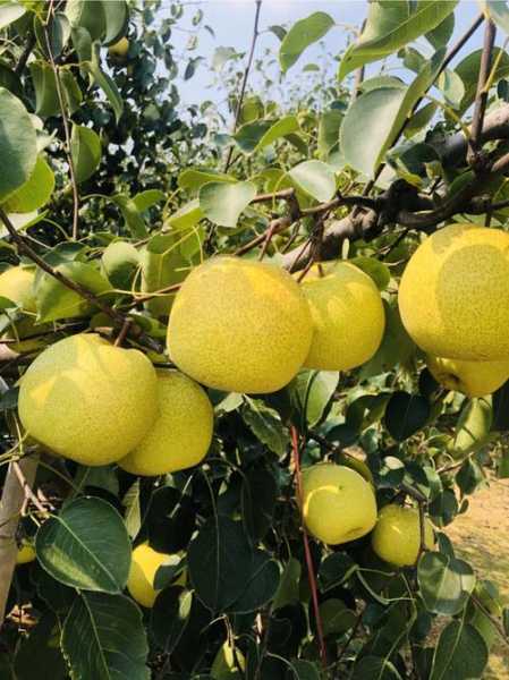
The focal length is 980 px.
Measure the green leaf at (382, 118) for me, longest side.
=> 8.7 cm
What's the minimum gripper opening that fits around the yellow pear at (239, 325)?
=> 8.9 cm
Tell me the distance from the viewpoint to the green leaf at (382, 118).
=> 58.1 cm
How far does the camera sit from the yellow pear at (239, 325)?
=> 61.0 cm
